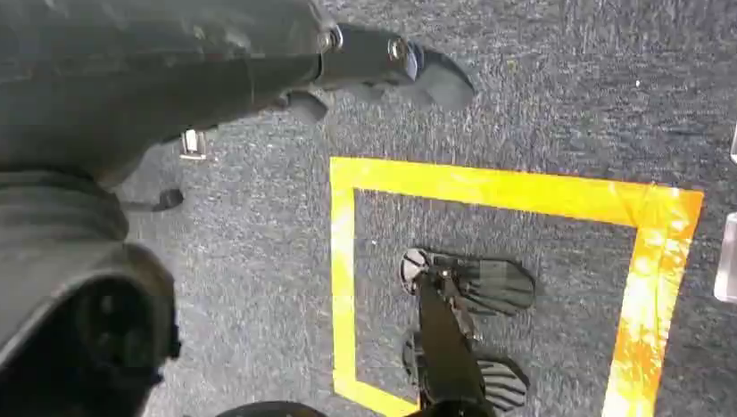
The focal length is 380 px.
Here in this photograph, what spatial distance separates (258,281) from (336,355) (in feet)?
0.71

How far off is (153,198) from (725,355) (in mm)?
1041

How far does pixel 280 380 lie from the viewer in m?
0.81

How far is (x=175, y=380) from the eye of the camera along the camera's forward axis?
1.01 m

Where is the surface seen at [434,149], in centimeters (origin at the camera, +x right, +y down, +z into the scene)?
(9.1, -8.2, 52.9)

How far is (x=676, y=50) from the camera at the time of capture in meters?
0.37

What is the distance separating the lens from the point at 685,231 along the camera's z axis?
0.40 m

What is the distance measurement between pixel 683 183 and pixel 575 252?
0.13m

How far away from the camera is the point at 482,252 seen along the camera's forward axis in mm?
524

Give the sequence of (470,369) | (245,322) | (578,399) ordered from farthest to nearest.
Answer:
(245,322)
(578,399)
(470,369)

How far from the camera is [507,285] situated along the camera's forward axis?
0.51 meters

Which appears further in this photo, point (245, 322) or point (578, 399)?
point (245, 322)

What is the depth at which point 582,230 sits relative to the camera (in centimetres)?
45.4

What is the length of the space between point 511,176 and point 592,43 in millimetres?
170

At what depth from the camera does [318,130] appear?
0.62 m

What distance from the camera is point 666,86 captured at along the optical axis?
0.38 metres

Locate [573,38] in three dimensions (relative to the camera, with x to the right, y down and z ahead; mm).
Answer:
(225, -187, 412)

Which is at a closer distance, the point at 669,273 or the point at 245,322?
the point at 669,273

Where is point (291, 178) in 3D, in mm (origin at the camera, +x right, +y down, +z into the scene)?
(-135, -52, 677)

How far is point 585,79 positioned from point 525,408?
0.45 meters

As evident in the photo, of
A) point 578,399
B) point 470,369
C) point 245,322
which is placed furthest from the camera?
point 245,322

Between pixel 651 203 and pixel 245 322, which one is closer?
pixel 651 203

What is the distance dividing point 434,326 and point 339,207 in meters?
0.29
